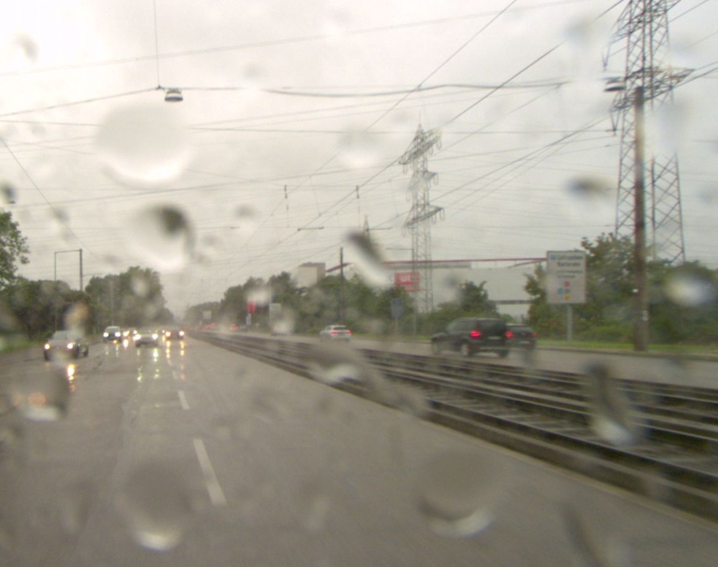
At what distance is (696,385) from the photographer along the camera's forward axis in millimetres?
17389

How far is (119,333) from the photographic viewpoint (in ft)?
185

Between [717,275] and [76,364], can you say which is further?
[717,275]

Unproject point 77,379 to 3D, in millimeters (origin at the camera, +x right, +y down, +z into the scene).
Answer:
(-8634, 2890, 17236)

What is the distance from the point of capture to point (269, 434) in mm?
8814

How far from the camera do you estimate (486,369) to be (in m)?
21.5

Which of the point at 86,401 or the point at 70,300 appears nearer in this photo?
the point at 86,401

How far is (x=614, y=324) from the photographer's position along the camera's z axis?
52.2 m

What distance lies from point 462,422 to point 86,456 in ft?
20.7

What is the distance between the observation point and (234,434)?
8.88 meters

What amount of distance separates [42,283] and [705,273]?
45.5 meters

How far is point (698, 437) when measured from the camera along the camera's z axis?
981 centimetres

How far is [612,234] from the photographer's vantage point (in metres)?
59.5

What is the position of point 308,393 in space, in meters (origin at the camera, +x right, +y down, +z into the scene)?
(-1.25, 2.45, 13.90)

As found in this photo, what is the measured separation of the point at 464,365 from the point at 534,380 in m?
4.52

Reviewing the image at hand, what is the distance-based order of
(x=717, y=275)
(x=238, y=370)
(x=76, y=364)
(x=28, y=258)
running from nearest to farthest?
(x=238, y=370) < (x=76, y=364) < (x=28, y=258) < (x=717, y=275)

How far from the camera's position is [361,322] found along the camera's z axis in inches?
3125

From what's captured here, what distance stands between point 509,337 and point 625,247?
3584 centimetres

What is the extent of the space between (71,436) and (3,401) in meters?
5.18

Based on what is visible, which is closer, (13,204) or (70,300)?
(13,204)

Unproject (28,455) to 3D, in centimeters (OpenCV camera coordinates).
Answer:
(-421, 221, 696)

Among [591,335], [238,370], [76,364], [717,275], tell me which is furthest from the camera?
[591,335]

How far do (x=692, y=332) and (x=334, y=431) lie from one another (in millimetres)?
41134
